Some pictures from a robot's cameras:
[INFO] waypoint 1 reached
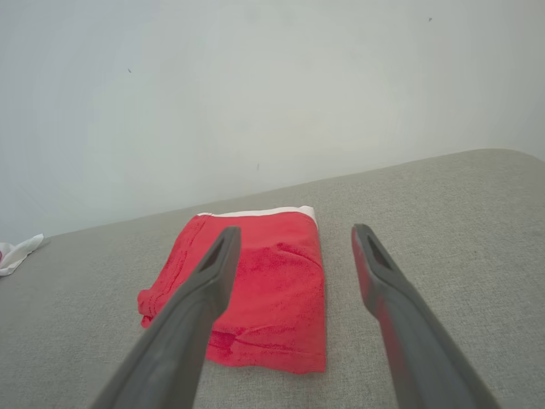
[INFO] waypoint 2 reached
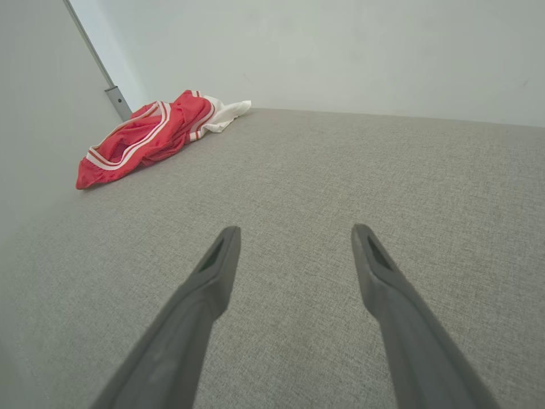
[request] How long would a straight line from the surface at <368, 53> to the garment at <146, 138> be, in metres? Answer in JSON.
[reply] {"estimate_m": 0.417}
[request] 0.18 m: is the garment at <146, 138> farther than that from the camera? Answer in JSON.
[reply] {"estimate": true}
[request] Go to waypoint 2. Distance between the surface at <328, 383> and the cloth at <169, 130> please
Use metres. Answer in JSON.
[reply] {"estimate_m": 0.395}
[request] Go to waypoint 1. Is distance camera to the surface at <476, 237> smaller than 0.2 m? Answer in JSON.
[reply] {"estimate": false}
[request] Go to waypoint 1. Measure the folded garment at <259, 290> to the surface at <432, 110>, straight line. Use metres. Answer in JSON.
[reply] {"estimate_m": 0.533}
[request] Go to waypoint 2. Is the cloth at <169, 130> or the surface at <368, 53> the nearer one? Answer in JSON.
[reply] {"estimate": "cloth at <169, 130>"}
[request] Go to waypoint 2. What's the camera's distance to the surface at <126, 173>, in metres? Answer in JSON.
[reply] {"estimate_m": 0.423}
